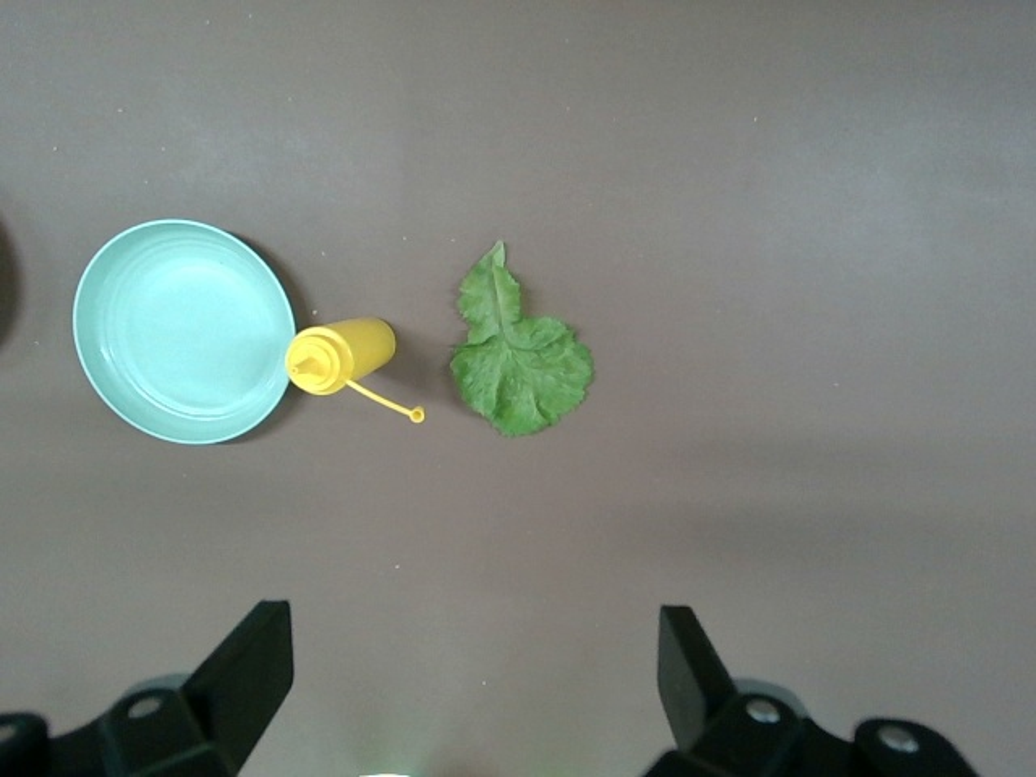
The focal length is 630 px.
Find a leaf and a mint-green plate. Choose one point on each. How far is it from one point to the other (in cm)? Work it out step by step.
Leaf: at (523, 371), depth ≈ 56.4 cm
Mint-green plate: at (182, 314), depth ≈ 56.6 cm
Offset across the image ≈ 31.5 cm
Depth offset = 56.6 − 56.4 = 0.2 cm
Straight-line distance = √(offset across the image² + depth offset²) = √(31.5² + 0.2²) = 31.5 cm
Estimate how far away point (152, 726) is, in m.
0.101
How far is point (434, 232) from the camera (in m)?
0.552
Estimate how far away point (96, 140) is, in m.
0.544
